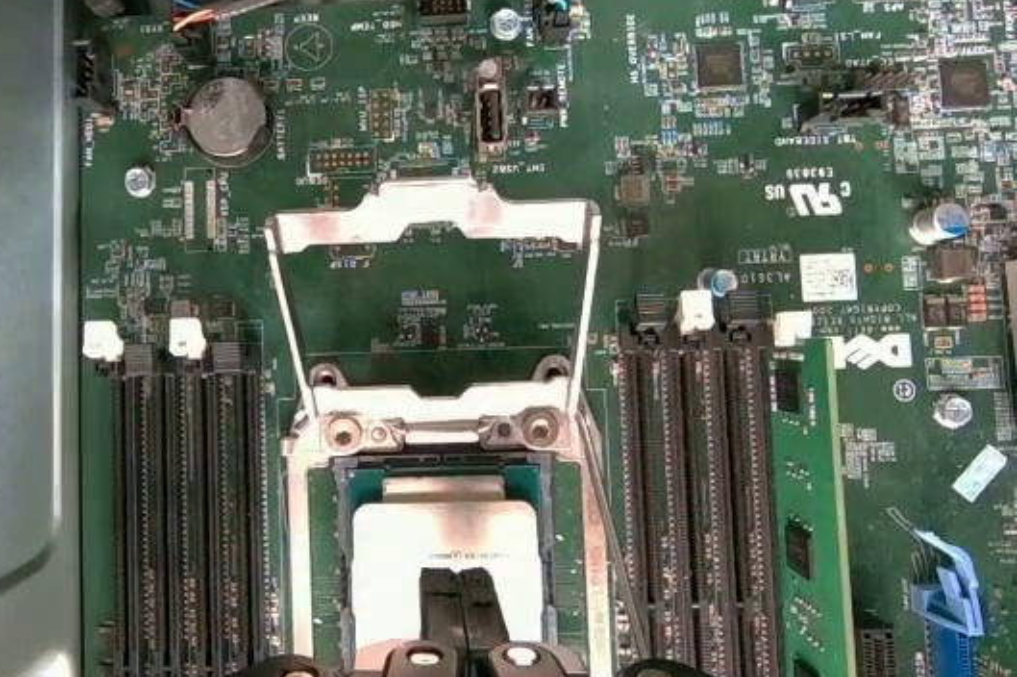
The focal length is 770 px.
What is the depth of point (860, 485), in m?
0.18
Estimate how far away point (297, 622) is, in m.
0.18
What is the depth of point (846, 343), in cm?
18.1
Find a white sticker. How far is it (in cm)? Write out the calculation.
Location: (827, 274)
Edge pixels: (800, 279), (856, 276)
Size in the image = sqrt((856 - 800)^2 + (279 - 276)^2) = 56 px
Real size ≈ 1.3 cm
Depth = focal length * real size / size in the image = 770 * 1.3 / 56 = 17.9 cm
